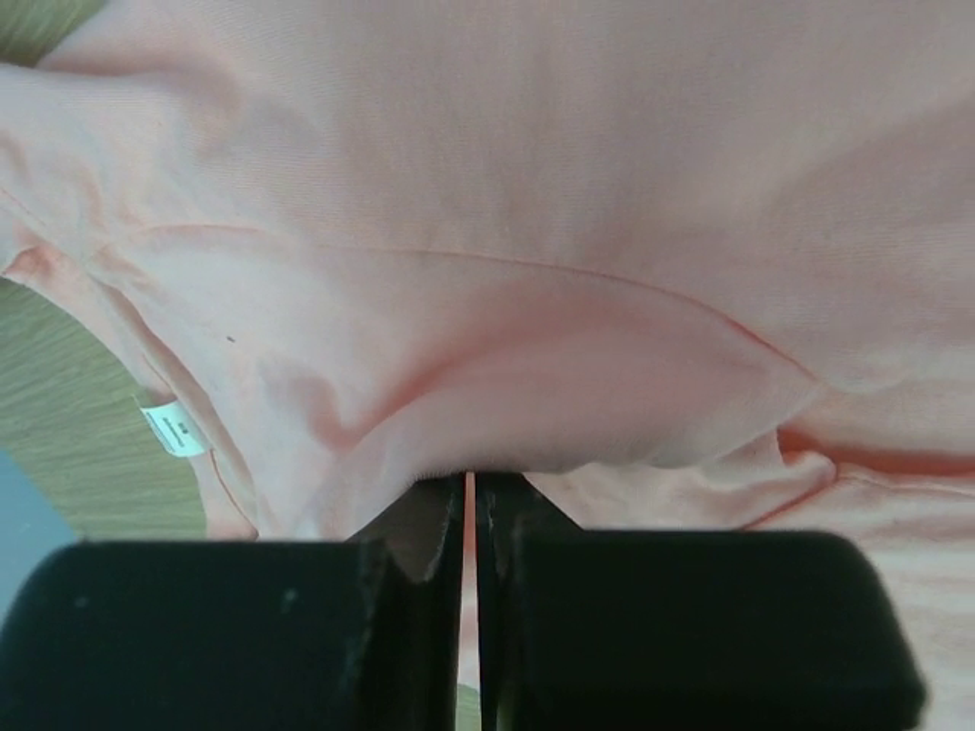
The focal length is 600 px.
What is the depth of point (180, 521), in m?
0.312
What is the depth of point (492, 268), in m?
0.133
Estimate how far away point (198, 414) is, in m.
0.227
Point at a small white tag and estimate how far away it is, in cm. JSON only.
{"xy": [171, 422], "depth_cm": 23.2}
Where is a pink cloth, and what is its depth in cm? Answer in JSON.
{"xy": [564, 242], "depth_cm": 12.3}
